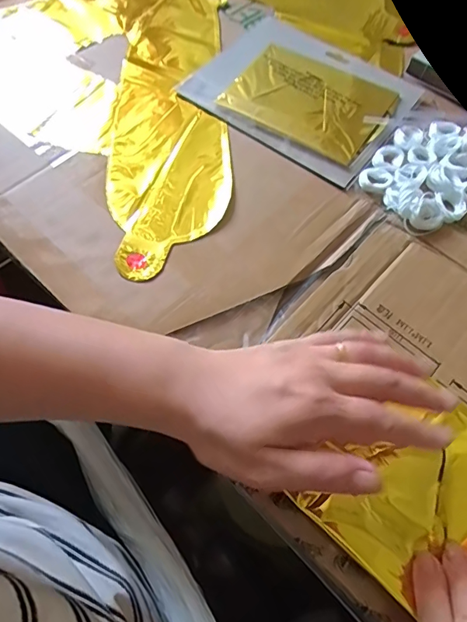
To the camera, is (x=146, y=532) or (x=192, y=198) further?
(x=146, y=532)

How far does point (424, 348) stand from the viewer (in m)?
0.342

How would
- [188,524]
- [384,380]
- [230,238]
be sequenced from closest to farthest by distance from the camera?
[384,380] < [230,238] < [188,524]

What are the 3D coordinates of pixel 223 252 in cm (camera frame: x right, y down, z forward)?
(-0.8, -4.8, 37.1)

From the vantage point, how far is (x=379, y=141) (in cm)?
43.7

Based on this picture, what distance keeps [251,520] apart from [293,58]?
0.645 meters

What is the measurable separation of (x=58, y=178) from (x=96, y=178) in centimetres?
3.4

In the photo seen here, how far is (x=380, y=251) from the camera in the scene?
0.382 meters

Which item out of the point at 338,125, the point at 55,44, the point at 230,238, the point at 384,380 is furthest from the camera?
the point at 55,44

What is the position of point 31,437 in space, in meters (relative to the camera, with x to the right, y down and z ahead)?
(-0.214, 0.134, 0.484)

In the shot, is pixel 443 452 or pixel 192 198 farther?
pixel 192 198

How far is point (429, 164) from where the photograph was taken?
1.375 feet

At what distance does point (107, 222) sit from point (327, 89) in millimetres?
266

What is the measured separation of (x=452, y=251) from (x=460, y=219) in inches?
1.41

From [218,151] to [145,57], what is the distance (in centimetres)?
16.6

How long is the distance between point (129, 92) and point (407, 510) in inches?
17.43

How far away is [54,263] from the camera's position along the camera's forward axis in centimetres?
36.2

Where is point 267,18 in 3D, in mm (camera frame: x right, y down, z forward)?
(40, -345, 540)

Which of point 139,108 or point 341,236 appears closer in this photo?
point 341,236

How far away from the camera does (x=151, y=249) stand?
1.204 feet

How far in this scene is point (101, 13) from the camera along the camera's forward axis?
0.553 m

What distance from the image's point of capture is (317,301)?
0.356m

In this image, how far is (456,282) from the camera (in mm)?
368
